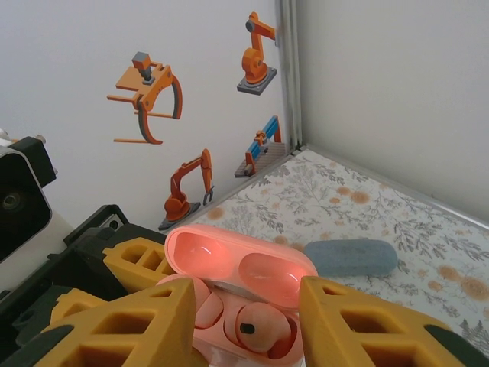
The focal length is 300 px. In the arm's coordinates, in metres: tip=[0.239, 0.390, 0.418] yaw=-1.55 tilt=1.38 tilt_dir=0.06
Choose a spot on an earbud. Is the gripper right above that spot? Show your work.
Earbud: at (209, 305)
Going straight down, the gripper lands at: (253, 313)
Error right in the image ≈ -0.016 m
Error up in the image ≈ 0.005 m
Image right, in the arm's axes = (cos(yaw), sin(yaw)) = (cos(-1.55), sin(-1.55)) = (0.021, -1.000)
Image up, in the arm's axes = (-sin(yaw), cos(yaw)) = (1.000, 0.021)
Move = error right × image right + error up × image up = -0.016 × (0.021, -1.000) + 0.005 × (1.000, 0.021) = (0.005, 0.016) m
Goal = tip + move = (0.239, 0.390) + (0.005, 0.016) = (0.244, 0.406) m
Distance to move = √(0.005² + 0.016²) = 0.017 m
Lined up (within 0.02 m)? 0.017 < 0.02, so yes
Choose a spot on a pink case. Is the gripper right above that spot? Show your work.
Pink case: at (238, 265)
Going straight down, the gripper lands at: (253, 313)
Error right in the image ≈ -0.004 m
Error up in the image ≈ 0.014 m
Image right, in the arm's axes = (cos(yaw), sin(yaw)) = (cos(-1.55), sin(-1.55)) = (0.021, -1.000)
Image up, in the arm's axes = (-sin(yaw), cos(yaw)) = (1.000, 0.021)
Move = error right × image right + error up × image up = -0.004 × (0.021, -1.000) + 0.014 × (1.000, 0.021) = (0.014, 0.004) m
Goal = tip + move = (0.239, 0.390) + (0.014, 0.004) = (0.253, 0.394) m
Distance to move = √(0.014² + 0.004²) = 0.015 m
Lined up (within 0.02 m)? 0.015 < 0.02, so yes
